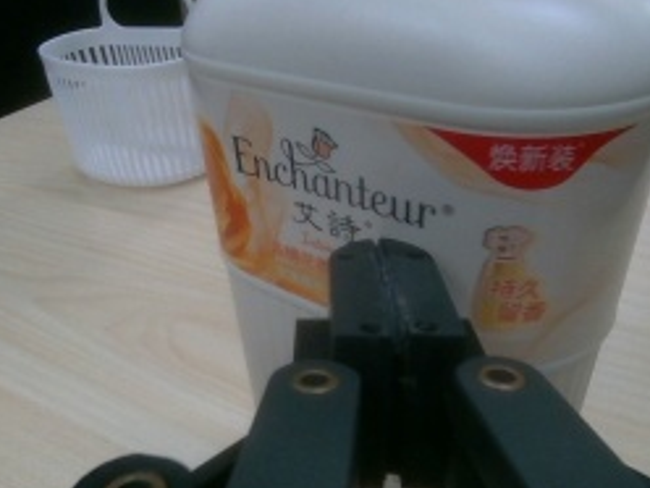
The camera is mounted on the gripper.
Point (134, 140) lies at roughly 0.401m from the camera.
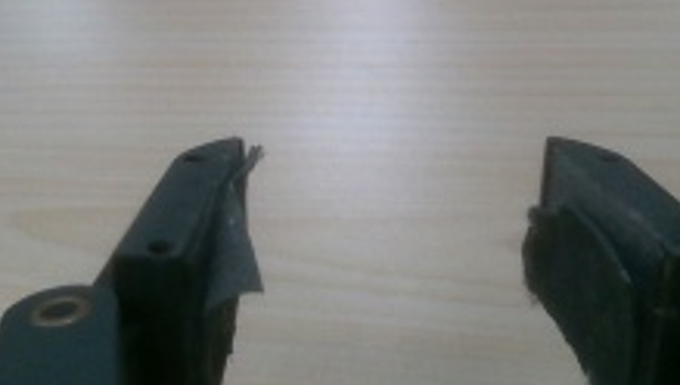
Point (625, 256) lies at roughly 0.080m from the camera.
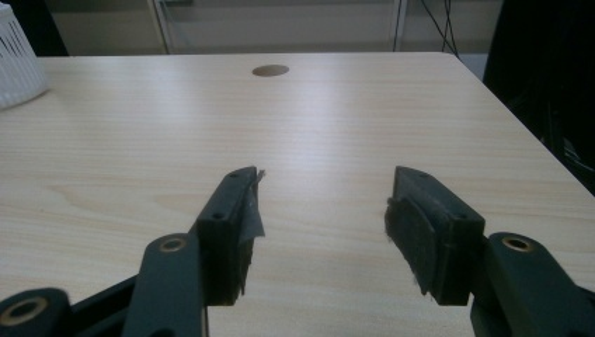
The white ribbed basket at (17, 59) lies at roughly 0.364m from the camera.
